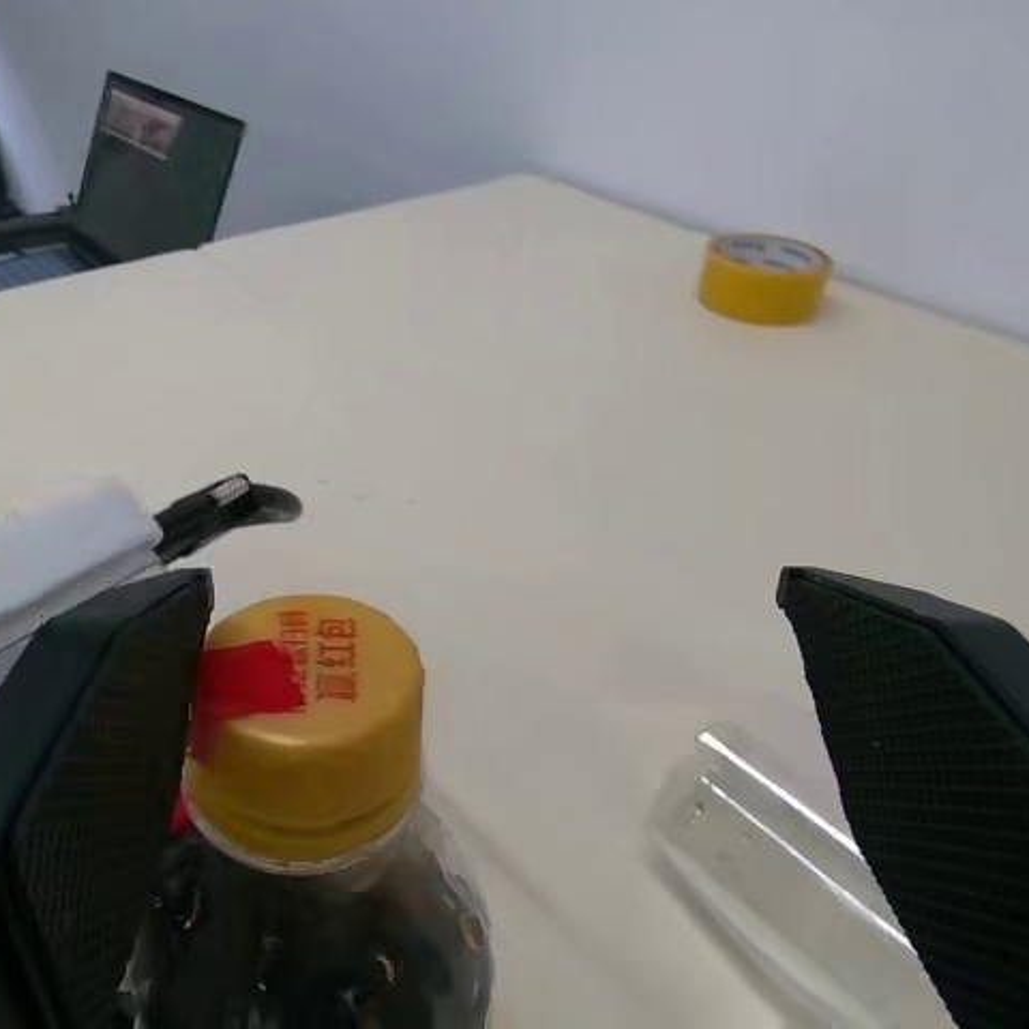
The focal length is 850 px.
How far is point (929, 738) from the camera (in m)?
0.07
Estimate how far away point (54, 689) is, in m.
0.07
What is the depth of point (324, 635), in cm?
10.7
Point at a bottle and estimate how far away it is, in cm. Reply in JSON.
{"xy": [318, 905], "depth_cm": 10.8}
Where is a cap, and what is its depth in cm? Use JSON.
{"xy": [307, 783], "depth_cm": 9.6}
